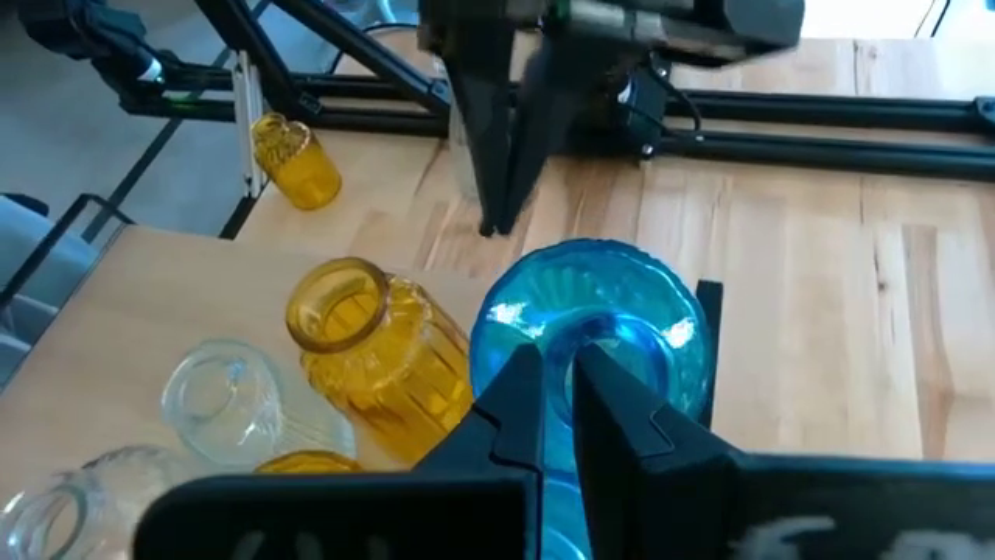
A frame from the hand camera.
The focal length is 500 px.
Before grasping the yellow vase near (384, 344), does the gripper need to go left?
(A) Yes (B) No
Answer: A
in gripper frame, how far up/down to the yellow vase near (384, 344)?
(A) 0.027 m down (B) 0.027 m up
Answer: A
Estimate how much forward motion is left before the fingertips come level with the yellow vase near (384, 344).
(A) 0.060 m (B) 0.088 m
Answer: A
